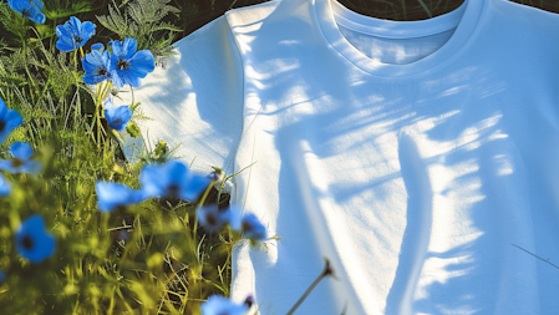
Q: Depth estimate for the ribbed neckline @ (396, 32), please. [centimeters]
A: 128 cm
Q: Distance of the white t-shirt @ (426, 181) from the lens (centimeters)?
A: 121 cm
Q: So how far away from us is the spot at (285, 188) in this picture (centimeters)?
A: 121 cm
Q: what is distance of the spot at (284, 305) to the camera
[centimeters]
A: 113 cm
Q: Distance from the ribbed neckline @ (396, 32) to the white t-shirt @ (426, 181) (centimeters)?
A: 21 cm
